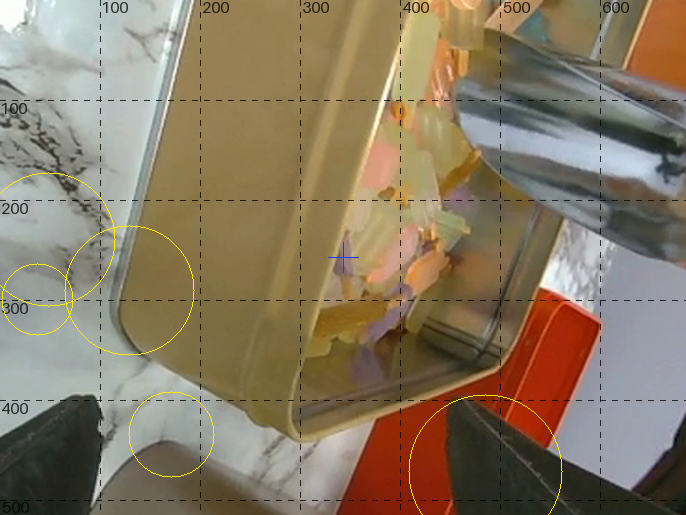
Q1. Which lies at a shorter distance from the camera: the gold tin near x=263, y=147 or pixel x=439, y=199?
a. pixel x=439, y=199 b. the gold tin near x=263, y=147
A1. b

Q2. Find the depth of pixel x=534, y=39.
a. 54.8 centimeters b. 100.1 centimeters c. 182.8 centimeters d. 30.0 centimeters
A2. d

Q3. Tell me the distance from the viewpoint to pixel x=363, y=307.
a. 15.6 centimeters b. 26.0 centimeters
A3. b

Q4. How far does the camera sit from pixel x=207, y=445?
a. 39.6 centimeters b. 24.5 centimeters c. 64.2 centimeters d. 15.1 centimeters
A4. b

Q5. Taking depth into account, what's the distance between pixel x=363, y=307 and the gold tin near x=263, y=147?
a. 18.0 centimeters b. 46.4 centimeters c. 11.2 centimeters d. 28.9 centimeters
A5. c

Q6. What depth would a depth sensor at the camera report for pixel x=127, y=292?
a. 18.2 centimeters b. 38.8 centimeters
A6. a

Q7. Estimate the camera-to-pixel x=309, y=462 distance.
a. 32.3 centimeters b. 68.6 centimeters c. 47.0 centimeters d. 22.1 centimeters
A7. a

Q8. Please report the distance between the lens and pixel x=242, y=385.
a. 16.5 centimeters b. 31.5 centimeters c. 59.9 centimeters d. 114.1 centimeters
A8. a

